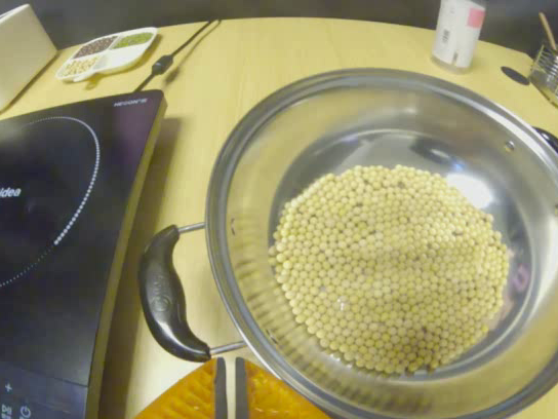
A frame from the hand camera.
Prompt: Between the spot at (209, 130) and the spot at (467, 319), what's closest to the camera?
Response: the spot at (467, 319)

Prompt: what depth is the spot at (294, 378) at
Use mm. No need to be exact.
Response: 137 mm

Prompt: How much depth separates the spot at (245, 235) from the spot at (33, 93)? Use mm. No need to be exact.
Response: 192 mm

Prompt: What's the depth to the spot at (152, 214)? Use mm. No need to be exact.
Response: 259 mm

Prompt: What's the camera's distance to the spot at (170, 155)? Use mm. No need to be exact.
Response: 298 mm

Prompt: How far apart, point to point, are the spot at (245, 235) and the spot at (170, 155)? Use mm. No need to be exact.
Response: 146 mm

